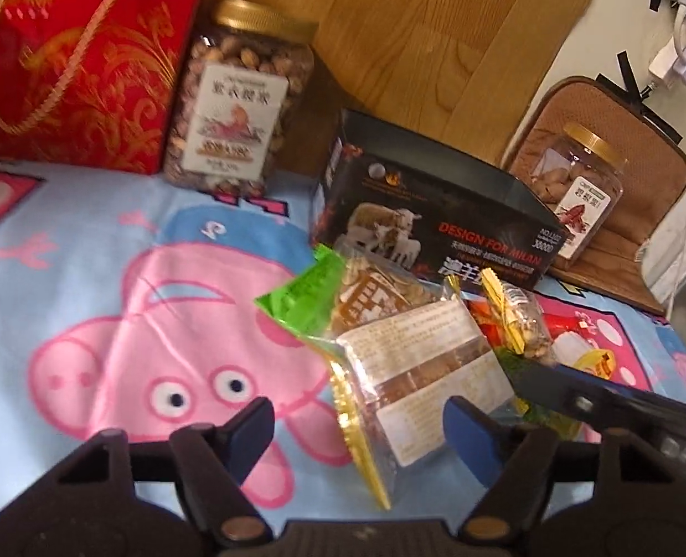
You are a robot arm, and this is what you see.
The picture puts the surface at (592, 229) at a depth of 0.417 meters.
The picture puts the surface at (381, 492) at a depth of 0.161 meters.
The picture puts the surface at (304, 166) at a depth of 0.421 meters.
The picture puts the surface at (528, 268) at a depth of 0.320 meters.
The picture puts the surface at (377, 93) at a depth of 0.418 meters.
